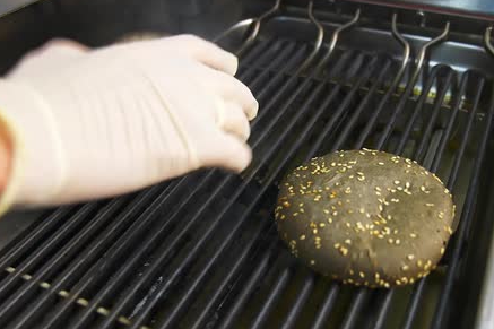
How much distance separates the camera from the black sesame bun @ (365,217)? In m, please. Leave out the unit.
0.426
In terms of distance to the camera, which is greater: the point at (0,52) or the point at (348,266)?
point at (0,52)
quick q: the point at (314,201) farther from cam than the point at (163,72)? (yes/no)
yes
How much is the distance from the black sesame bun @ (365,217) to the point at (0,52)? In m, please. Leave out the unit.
0.281
